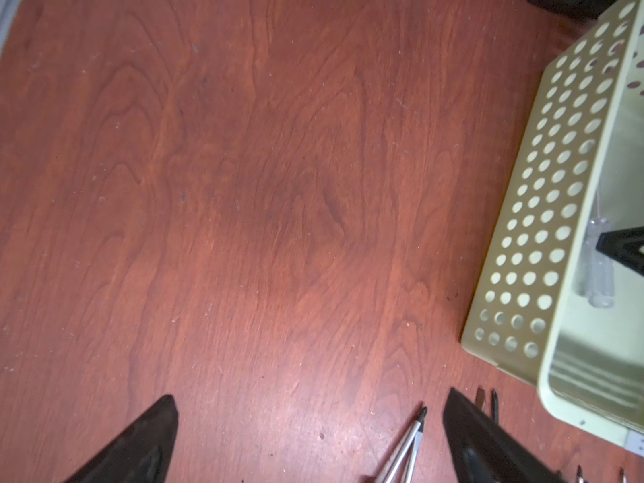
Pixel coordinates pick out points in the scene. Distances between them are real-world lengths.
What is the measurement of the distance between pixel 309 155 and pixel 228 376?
7.20 inches

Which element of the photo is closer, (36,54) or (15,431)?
(15,431)

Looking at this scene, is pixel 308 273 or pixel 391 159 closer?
pixel 308 273

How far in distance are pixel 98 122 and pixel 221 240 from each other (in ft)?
0.424

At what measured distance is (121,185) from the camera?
0.209 metres

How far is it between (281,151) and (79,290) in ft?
0.609

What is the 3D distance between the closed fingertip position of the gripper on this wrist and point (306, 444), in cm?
15.9

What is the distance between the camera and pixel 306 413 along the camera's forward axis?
0.218 metres

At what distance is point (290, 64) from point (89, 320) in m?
0.253

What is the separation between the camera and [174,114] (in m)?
0.219

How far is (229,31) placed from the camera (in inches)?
9.14

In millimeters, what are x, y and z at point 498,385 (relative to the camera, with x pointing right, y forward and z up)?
(157, 244, -120)

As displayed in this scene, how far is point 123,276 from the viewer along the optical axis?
0.204 m

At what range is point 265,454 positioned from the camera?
0.691ft

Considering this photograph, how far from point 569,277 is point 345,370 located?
0.539 feet

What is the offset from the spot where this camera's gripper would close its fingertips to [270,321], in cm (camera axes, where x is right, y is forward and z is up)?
(-4.0, 12.5, -1.0)

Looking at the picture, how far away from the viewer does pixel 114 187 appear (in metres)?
0.208

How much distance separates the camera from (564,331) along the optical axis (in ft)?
0.841

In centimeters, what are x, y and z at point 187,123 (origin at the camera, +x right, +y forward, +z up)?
(-11.1, 22.0, 9.1)

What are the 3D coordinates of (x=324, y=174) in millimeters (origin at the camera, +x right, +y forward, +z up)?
(2, 236, 54)

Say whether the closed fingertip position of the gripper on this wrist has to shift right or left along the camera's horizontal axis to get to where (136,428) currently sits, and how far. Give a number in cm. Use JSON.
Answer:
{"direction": "left", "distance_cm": 4.9}

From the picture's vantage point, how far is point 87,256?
201 mm

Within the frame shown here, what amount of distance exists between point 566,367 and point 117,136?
43.2cm

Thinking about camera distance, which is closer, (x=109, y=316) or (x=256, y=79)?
(x=109, y=316)

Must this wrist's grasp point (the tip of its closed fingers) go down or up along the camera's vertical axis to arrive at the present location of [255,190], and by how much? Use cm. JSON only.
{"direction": "up", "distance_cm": 9.1}
